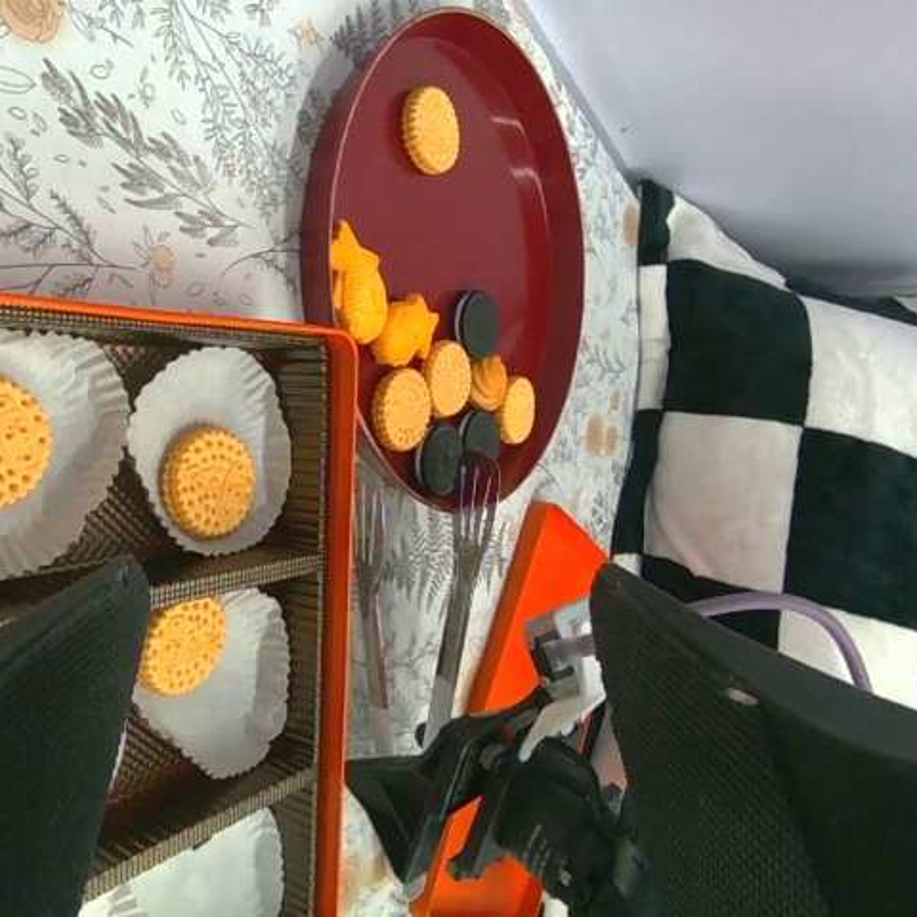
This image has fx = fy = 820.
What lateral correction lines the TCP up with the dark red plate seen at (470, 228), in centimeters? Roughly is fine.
6 cm right
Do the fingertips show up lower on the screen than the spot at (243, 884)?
No
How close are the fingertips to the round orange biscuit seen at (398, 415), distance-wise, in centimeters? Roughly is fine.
33 cm
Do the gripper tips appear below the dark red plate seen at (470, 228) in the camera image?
Yes
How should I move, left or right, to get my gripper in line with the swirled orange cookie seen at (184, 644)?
Left
